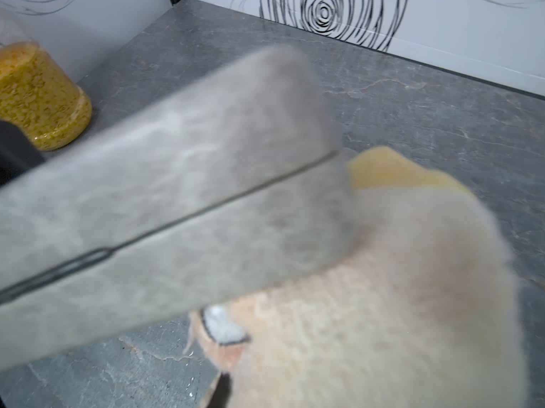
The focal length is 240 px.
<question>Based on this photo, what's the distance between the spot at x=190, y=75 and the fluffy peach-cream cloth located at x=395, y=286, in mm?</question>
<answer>About 532 millimeters</answer>
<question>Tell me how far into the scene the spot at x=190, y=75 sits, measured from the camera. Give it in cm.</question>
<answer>About 47.7 centimeters</answer>
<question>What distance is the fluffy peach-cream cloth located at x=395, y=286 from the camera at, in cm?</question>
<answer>About 5.4 centimeters</answer>
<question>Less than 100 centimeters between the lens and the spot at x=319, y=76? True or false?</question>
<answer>True</answer>
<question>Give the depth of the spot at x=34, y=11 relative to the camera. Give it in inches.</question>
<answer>About 17.9 inches</answer>
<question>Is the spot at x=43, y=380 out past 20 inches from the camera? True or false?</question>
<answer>False</answer>
